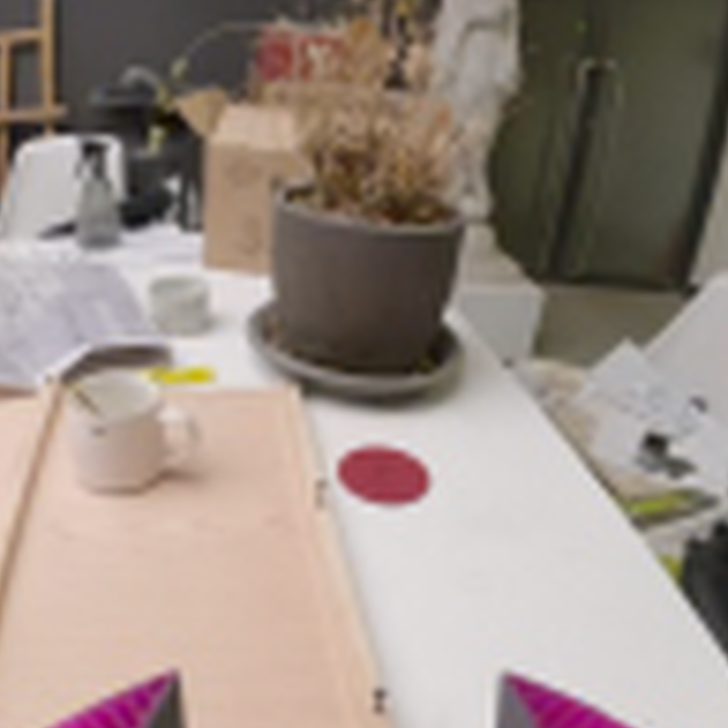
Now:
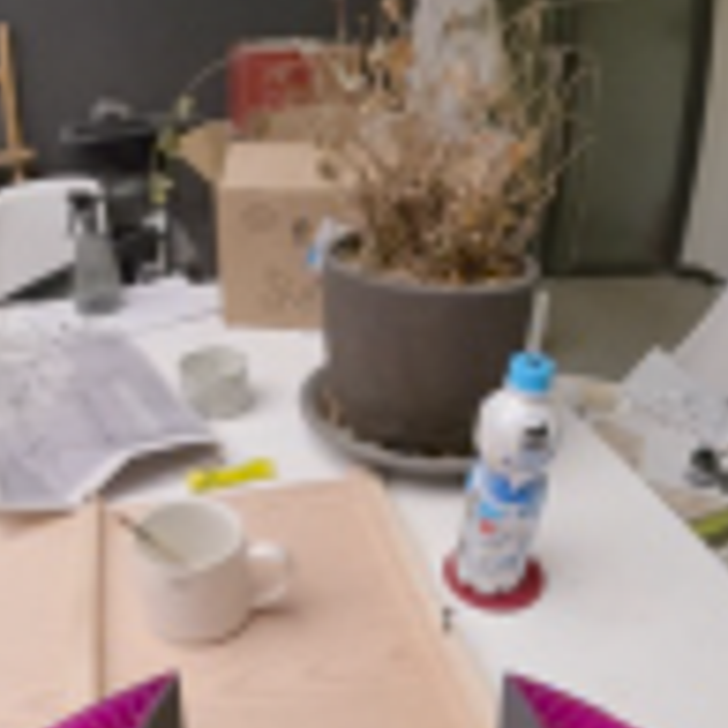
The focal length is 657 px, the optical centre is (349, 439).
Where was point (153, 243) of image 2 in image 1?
[165, 202]
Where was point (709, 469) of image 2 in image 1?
[658, 454]
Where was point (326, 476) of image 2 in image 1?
[257, 385]
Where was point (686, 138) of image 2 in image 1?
[707, 161]
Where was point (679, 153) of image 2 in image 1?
[698, 175]
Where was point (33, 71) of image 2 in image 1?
[73, 35]
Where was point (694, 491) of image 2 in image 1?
[640, 474]
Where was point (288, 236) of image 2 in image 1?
[266, 190]
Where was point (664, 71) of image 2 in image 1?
[689, 92]
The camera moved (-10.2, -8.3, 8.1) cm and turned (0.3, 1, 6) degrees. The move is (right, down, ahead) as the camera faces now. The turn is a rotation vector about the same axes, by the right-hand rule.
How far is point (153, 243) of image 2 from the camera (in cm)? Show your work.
In image 1: (165, 202)
Lens distortion: too large to triangulate
Depth ≈ 176.3 cm
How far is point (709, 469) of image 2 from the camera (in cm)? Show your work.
In image 1: (658, 454)
Lens distortion: too large to triangulate
Depth ≈ 110.6 cm
